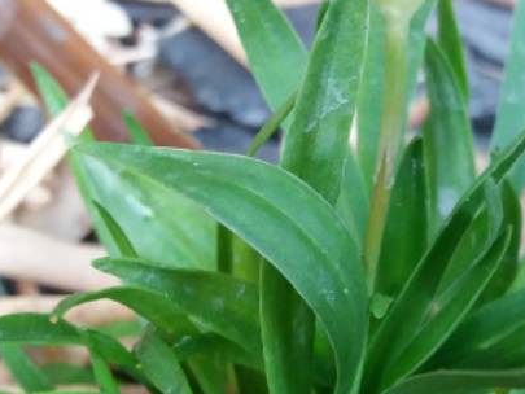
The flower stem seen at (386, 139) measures 3 mm across.
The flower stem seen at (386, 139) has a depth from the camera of 228 mm.
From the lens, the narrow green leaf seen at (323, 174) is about 235 mm away.
